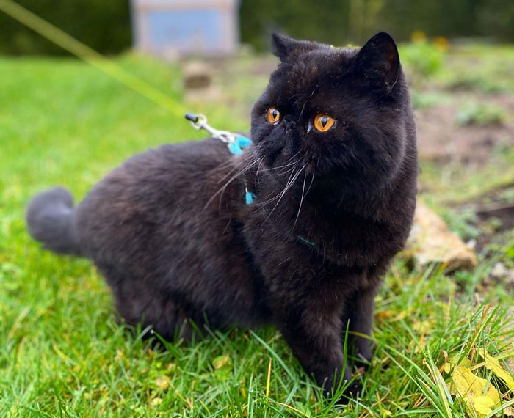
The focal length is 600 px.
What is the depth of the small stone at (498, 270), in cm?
77.5
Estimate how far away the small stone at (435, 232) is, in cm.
80.0
